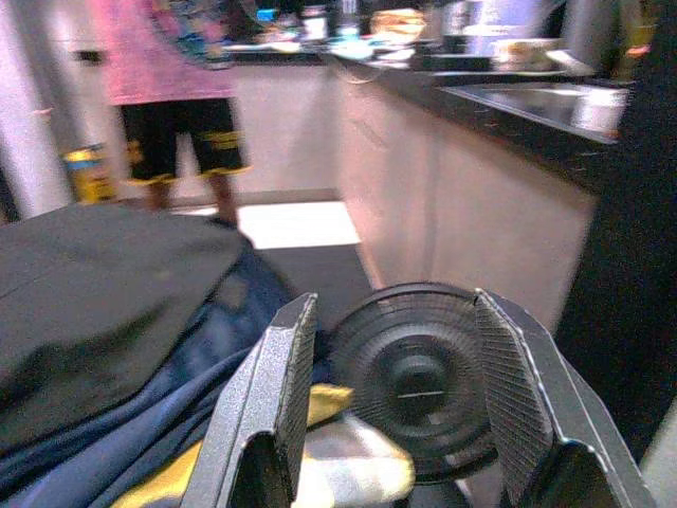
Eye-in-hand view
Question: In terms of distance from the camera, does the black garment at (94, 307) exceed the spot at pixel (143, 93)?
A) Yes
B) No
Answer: B) No

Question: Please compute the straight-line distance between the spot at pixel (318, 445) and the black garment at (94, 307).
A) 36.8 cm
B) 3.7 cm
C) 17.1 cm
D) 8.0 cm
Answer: C) 17.1 cm

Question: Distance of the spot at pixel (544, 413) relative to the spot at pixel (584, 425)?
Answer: 0.6 cm

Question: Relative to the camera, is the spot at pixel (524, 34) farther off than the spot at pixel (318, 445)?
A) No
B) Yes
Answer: B) Yes

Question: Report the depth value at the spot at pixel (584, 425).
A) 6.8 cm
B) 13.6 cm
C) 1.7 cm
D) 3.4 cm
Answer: A) 6.8 cm

